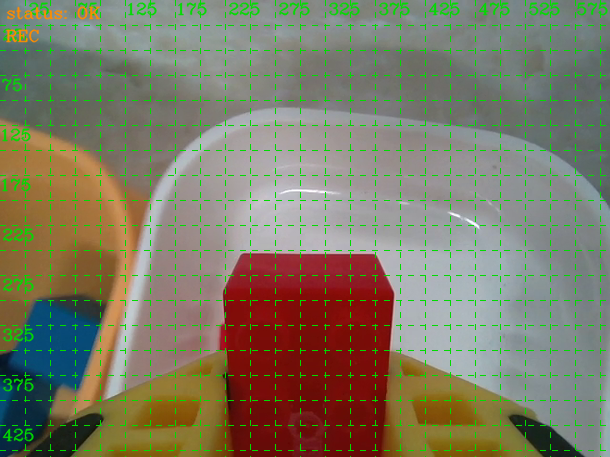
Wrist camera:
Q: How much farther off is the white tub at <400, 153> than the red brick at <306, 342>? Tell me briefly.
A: Approximately 8.4 centimetres.
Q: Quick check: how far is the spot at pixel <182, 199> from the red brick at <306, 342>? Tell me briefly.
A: My estimate is 10.6 centimetres.
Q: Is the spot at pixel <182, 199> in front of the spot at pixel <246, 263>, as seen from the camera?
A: no
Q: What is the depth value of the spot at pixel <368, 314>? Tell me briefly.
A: Maybe 6.3 centimetres.
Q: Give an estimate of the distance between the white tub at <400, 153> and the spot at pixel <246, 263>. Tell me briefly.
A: 9.7 centimetres or so.
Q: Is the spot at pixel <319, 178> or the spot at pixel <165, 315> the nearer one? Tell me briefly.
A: The spot at pixel <165, 315> is nearer.
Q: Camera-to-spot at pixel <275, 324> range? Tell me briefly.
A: Around 6.4 centimetres.
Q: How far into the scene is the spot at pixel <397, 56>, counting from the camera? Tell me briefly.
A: About 20.1 centimetres.
